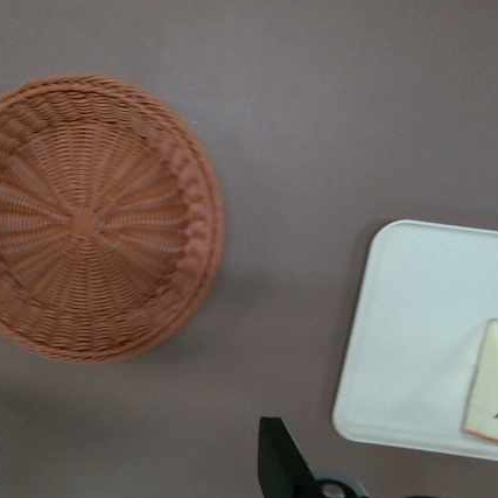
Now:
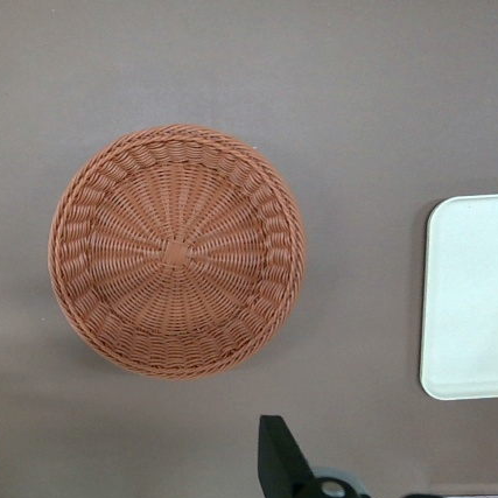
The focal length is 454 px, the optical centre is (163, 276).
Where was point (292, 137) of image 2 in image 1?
[237, 117]
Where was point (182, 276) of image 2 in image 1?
[89, 250]
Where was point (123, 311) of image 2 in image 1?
[20, 277]
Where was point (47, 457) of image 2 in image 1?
out of view
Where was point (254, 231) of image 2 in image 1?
[175, 215]
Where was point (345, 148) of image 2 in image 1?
[294, 142]
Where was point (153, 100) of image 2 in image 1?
[90, 48]
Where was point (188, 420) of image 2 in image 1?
[76, 407]
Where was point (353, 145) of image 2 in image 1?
[304, 140]
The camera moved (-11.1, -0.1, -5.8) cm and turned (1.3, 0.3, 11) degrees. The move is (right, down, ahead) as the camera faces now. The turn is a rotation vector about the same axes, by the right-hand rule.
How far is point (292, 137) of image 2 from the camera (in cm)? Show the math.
In image 1: (237, 117)
Lens distortion: small
With the camera's turn undone = (237, 117) rotated by (-1.3, -0.3, -11) degrees = (204, 118)
Parallax in x = 204 − 292 = -88 px
Pixels from centre = 204 − 163 = 41 px
Depth = (focal length × move right − pixels from centre × move ahead) ÷ parallax = (454 × (-11.1) − 41 × (-5.8)) ÷ (-88) = (-5039.4 − (-237.8)) ÷ (-88) = -4801.6 ÷ (-88) = 54.6 cm
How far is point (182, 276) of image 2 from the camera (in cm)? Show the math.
In image 1: (89, 250)
Lens distortion: small
With the camera's turn undone = (89, 250) rotated by (-1.3, -0.3, -11) degrees = (84, 275)
Parallax in x = 84 − 182 = -98 px
Pixels from centre = 84 − 163 = -79 px
Depth = (focal length × move right − pixels from centre × move ahead) ÷ parallax = (454 × (-11.1) − (-79) × (-5.8)) ÷ (-98) = (-5039.4 − 458.2) ÷ (-98) = -5497.6 ÷ (-98) = 56.1 cm
